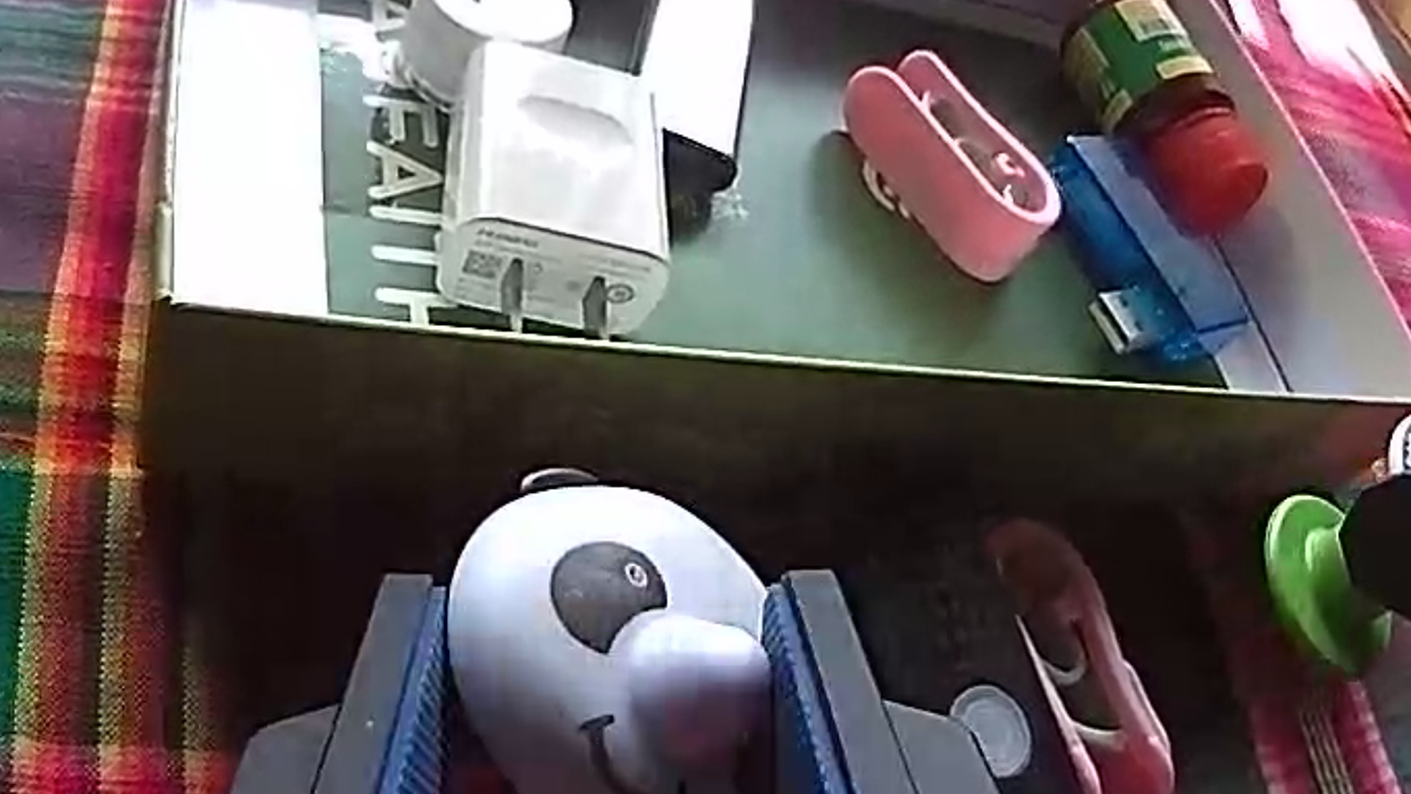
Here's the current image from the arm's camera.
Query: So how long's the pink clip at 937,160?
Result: 49 mm
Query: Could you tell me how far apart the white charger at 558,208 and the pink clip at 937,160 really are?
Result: 91 mm
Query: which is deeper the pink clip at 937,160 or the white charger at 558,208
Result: The pink clip
